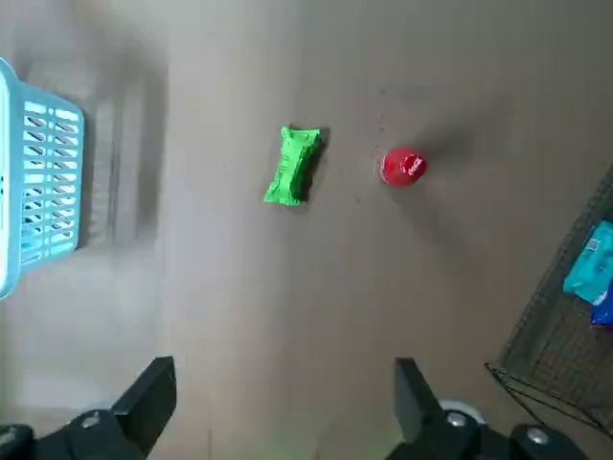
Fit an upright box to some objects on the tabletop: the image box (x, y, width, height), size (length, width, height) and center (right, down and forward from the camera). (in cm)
red bottle: [380, 147, 47, 39], [4.8, 3.8, 18.4], [11.8, -8.4, 49.3] cm
green snack packet: [264, 126, 57, 80], [12.3, 5.6, 4.4], [-2.2, -9.8, 57.4] cm

